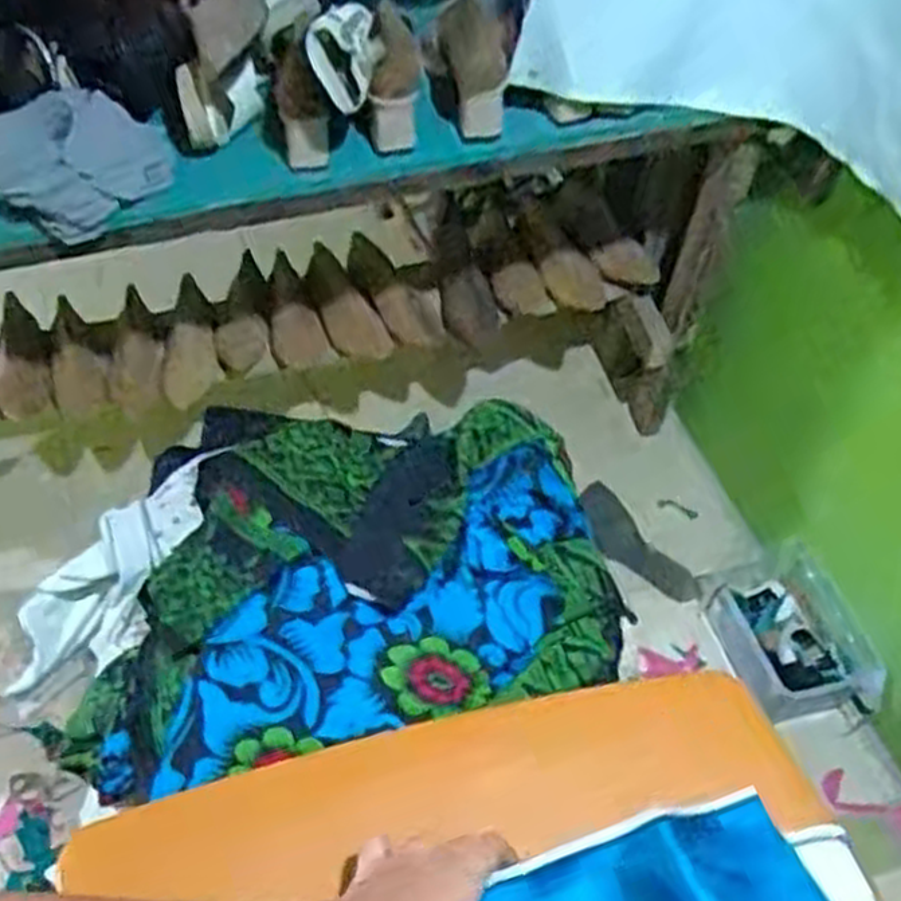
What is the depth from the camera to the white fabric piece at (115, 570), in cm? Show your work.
Edge pixels: (197, 486), (0, 696)
Real span parallel to the image plane ≈ 27.4 cm
Apparent span = √((197 − 0)² + (696 − 486)²) = 288 px
Focal length ≈ 1030 px
Distance = focal length × real span ÷ apparent span = 1030 × 27.4 ÷ 288 = 98.0 cm
